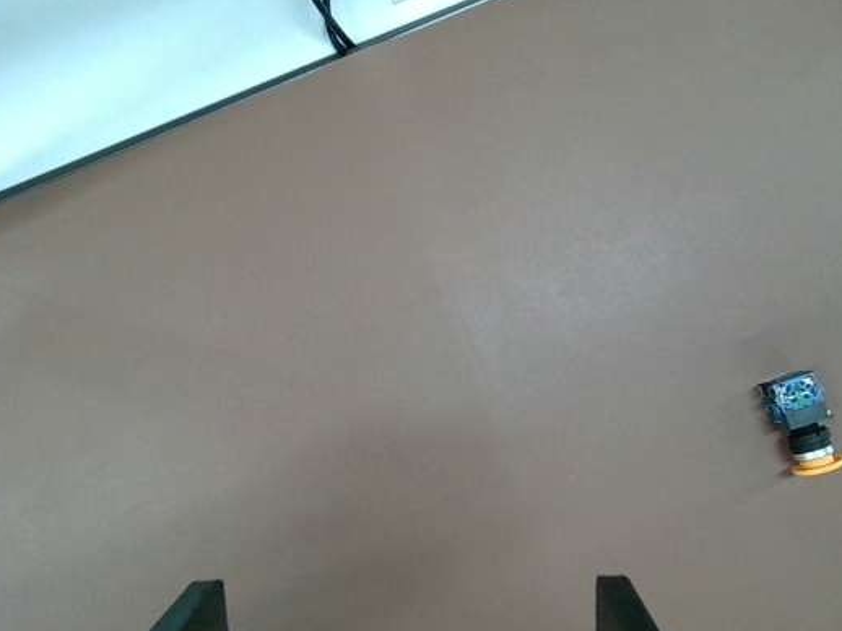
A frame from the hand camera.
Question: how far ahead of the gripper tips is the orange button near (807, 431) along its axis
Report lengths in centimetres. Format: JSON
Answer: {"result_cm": 31.5}

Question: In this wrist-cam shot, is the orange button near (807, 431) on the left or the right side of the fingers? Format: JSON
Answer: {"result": "right"}

